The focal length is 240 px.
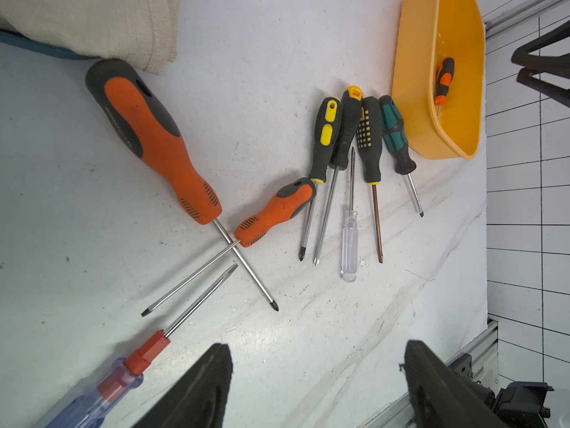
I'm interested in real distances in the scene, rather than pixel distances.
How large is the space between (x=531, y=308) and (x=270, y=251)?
687 mm

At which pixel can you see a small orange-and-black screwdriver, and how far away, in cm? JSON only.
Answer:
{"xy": [444, 76], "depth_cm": 37.0}

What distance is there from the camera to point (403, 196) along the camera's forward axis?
1.135 ft

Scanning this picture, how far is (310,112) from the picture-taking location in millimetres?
248

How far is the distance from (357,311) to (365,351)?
5.3 cm

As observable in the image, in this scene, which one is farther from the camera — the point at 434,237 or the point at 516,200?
the point at 516,200

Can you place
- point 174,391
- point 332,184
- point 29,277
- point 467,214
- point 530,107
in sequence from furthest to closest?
point 530,107 > point 467,214 > point 332,184 > point 29,277 > point 174,391

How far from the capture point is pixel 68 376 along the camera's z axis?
0.150 metres

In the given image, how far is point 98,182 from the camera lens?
157 mm

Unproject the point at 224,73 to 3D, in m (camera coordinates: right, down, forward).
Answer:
(-0.047, -0.105, 0.198)

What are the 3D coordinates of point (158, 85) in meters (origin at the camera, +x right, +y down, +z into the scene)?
(-0.086, -0.083, 0.174)

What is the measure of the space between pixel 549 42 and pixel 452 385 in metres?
0.359

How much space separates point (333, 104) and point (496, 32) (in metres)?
0.699

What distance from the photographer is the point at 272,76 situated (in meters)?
0.223

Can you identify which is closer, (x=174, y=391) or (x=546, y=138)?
(x=174, y=391)

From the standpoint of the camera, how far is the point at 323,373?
25.5 centimetres

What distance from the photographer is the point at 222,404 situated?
8.3cm

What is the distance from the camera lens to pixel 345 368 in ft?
0.897
